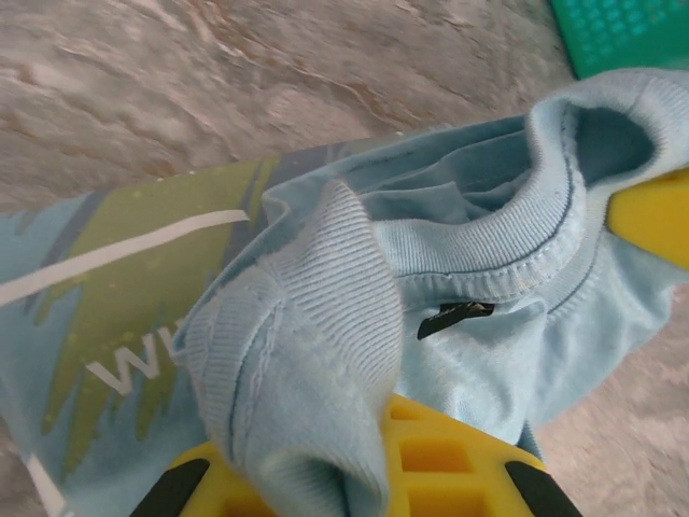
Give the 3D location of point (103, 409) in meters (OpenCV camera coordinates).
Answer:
(-0.078, 0.048, 0.132)

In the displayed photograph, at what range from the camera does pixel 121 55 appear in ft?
0.53

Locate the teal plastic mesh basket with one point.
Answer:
(624, 27)

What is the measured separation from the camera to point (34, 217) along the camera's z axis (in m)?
0.14

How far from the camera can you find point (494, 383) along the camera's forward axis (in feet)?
0.37

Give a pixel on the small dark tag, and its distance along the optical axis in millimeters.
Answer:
(454, 317), 107 millimeters

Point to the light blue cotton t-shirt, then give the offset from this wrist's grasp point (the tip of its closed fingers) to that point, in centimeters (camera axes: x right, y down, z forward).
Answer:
(452, 354), offset (2.6, -1.0, 1.8)

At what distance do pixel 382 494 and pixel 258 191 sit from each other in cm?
14.3

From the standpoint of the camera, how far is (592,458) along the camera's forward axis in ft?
0.93

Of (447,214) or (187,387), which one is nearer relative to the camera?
(447,214)

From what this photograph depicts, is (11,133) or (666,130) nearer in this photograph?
(666,130)

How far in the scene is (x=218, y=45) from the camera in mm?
185

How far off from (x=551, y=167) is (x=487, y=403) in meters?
0.06

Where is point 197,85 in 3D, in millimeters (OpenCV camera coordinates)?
(-64, -73, 175)

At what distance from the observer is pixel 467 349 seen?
112 millimetres

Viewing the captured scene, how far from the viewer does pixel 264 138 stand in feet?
0.62

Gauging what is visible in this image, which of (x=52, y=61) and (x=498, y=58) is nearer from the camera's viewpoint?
(x=52, y=61)

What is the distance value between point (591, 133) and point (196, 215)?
5.34 inches

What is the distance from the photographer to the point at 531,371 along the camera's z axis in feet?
0.39

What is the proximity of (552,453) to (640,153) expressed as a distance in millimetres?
213
